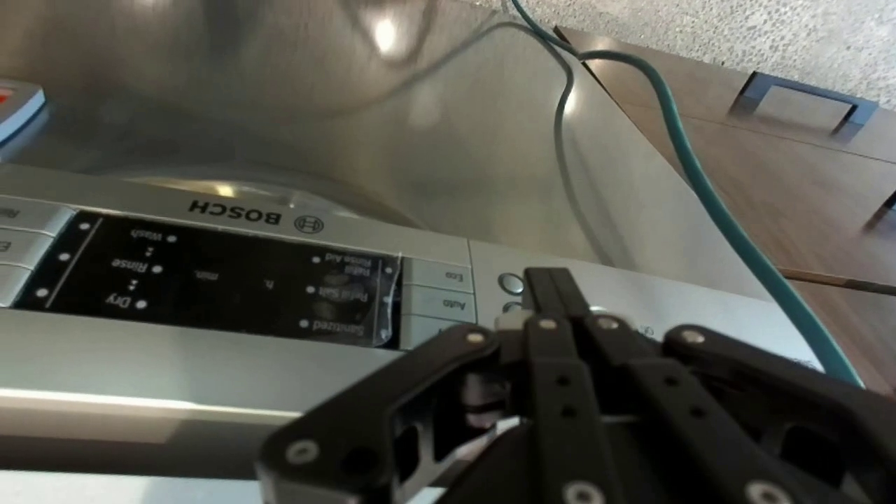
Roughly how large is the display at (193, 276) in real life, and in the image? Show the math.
Physical size ≈ 10.6 cm
Edge pixels: (74, 263), (385, 297)
Apparent size = √((385 - 74)² + (297 - 263)²) = 313 px
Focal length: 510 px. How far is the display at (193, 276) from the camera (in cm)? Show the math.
Distance from the camera = focal length × physical size / apparent size = 510 × 10.6 / 313 = 17.3 cm
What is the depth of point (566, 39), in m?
0.724
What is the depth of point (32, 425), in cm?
14.5
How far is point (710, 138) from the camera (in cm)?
52.8
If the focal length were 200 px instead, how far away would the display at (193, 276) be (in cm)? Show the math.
Distance from the camera = focal length × physical size / apparent size = 200 × 10.6 / 313 = 6.8 cm
